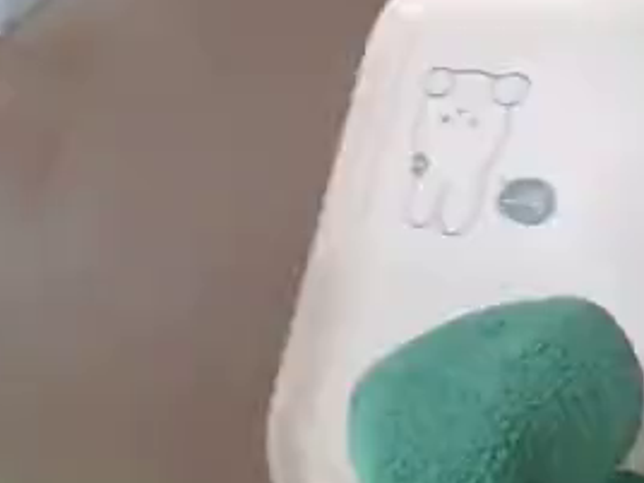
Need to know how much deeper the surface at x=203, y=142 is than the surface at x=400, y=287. 6.8 inches
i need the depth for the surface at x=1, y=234 32.4 inches
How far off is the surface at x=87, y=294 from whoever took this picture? 25.0 inches
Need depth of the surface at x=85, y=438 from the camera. 23.4 inches
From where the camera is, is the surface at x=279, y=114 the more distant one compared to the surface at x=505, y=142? yes
